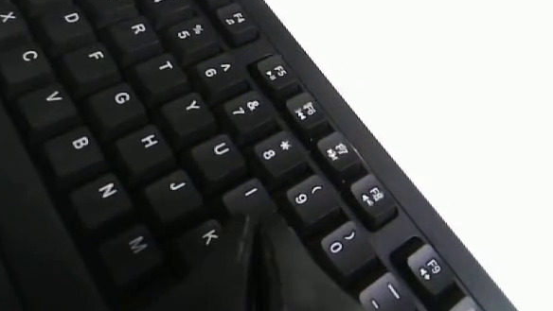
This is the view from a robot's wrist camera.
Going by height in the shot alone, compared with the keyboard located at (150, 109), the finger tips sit lower.
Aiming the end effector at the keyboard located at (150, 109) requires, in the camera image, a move up.
